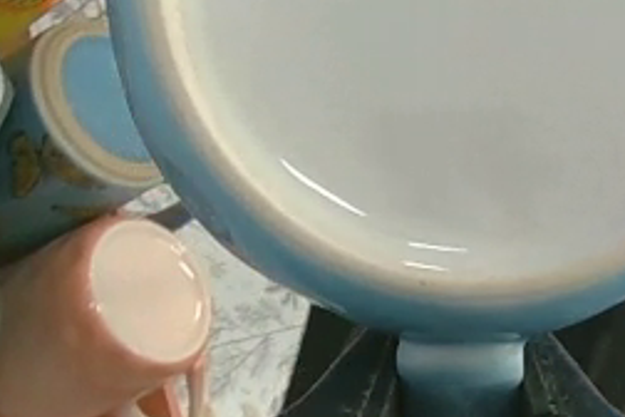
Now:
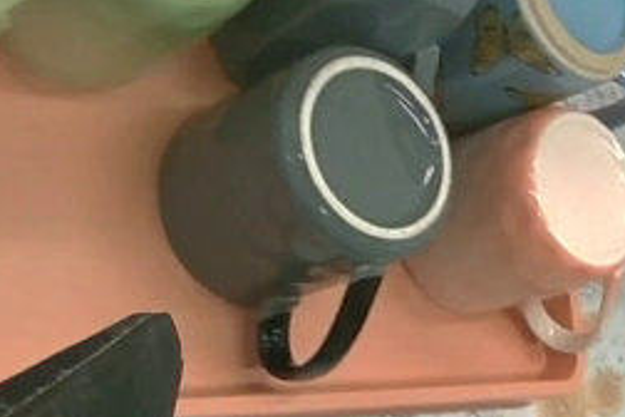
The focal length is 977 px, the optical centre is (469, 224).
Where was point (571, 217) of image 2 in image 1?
[137, 321]
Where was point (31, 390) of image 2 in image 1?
on the gripper
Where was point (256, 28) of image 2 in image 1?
out of view
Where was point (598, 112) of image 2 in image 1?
[156, 216]
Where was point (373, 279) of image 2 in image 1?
out of view
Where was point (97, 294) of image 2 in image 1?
out of view
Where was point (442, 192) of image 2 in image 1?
out of view
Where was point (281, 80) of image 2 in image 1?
out of view
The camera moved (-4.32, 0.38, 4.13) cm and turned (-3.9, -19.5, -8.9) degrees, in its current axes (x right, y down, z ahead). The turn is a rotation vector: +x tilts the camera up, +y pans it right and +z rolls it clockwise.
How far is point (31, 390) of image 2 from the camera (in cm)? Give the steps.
Same point in image 1: it moves with the camera, so can't triangulate
Depth by eye ≈ 10.9 cm
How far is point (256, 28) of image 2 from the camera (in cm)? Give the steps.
Same point in image 1: out of view, so can't triangulate
Depth by eye ≈ 39.9 cm
